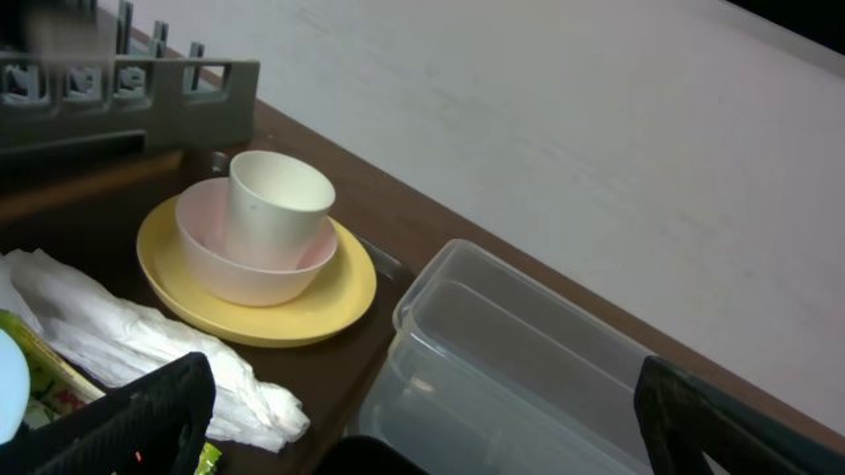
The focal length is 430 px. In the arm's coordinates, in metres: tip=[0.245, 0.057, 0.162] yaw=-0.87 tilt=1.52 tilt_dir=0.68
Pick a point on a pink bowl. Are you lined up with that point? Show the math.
Pink bowl: at (247, 285)
Spot straight below the gripper: below the picture
Gap right in the picture ≈ -0.075 m
Gap up in the picture ≈ 0.173 m
Picture right, in the arm's axes = (cos(yaw), sin(yaw)) = (cos(-0.87), sin(-0.87)) = (0.645, -0.764)
Picture up, in the arm's axes = (-sin(yaw), cos(yaw)) = (0.764, 0.645)
Move = gap right × picture right + gap up × picture up = -0.075 × (0.645, -0.764) + 0.173 × (0.764, 0.645) = (0.084, 0.169) m
New position = tip + move = (0.245, 0.057) + (0.084, 0.169) = (0.329, 0.226) m
Distance to move = √(0.084² + 0.169²) = 0.189 m
Lined up (within 0.02 m)? 0.189 ≥ 0.02, so no
